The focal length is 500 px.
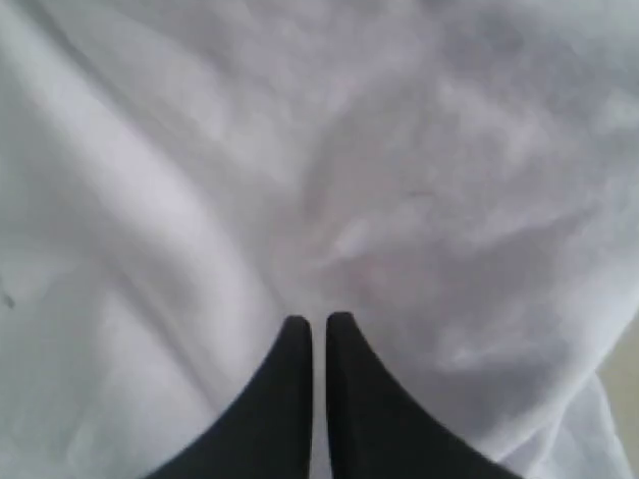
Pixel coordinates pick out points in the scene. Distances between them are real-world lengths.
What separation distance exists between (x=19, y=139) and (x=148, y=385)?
0.319 feet

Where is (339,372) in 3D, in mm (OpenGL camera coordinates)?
(4, -23, -90)

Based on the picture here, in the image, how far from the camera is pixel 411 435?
0.071 meters

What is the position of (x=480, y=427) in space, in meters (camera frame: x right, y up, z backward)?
(0.050, -0.058, -0.161)

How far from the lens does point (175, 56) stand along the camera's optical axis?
6.66 inches

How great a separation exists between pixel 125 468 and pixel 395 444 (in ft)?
0.465

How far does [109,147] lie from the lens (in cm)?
17.3

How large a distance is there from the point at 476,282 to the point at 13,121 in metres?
0.168

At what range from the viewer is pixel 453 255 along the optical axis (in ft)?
0.553

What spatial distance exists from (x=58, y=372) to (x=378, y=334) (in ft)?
0.369

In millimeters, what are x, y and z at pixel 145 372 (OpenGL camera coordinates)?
(-60, -46, -176)

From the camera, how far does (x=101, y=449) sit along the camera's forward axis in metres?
0.178

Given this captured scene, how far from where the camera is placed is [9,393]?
182 mm

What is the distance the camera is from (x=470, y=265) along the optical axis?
16.8cm

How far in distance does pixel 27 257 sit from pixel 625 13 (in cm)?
21.7

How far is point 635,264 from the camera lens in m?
0.160

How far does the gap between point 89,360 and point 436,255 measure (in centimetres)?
12.5

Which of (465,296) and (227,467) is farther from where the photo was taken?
(465,296)

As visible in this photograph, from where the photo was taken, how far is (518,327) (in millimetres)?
166

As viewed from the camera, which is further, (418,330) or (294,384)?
(418,330)

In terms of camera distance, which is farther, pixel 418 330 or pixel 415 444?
pixel 418 330
